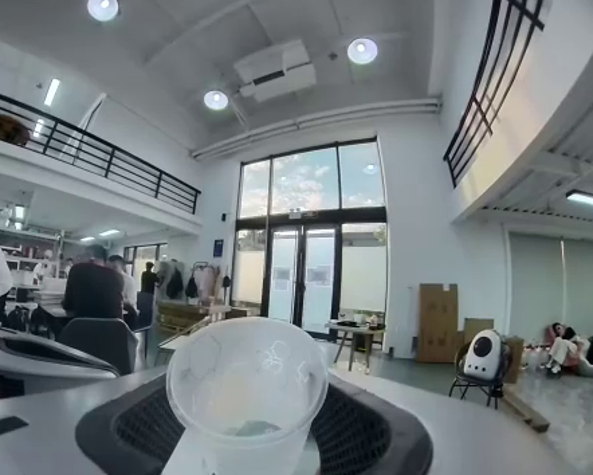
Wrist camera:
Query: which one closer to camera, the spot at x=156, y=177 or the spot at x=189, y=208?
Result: spot at x=156, y=177
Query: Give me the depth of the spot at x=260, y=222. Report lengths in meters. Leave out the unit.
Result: 4.61
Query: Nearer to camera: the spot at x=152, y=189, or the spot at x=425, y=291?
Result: spot at x=425, y=291
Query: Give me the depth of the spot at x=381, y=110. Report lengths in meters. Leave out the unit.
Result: 3.91
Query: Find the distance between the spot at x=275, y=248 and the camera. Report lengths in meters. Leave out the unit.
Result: 4.44
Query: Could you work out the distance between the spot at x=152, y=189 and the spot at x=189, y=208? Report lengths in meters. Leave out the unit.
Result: 1.12
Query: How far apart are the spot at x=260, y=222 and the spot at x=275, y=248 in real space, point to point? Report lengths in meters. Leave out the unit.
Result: 0.72
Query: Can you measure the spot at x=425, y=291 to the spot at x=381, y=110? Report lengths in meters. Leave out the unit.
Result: 3.48
